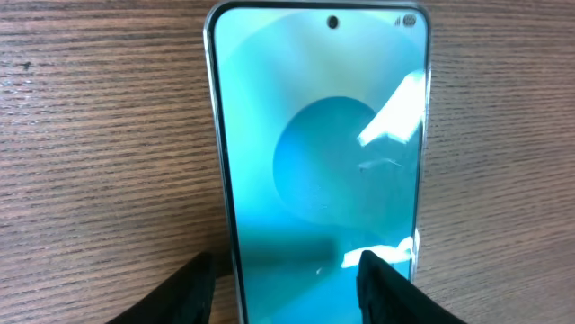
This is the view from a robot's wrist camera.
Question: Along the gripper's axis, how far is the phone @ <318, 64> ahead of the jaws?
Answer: About 0.015 m, forward only.

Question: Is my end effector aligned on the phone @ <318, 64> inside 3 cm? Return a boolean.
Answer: False

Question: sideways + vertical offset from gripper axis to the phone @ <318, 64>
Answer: You'd move 0.009 m to the right and 0.061 m up.

